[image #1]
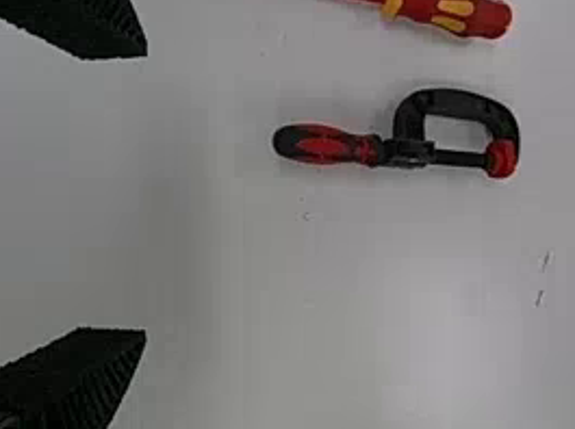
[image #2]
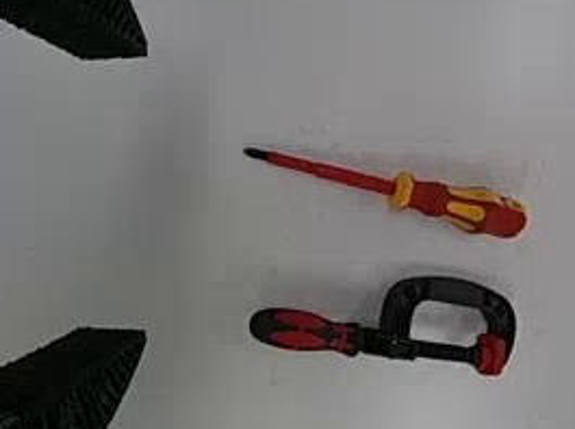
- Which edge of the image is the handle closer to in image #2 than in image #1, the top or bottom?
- bottom
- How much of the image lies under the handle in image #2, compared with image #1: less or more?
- less
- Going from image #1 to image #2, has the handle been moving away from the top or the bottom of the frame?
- the top
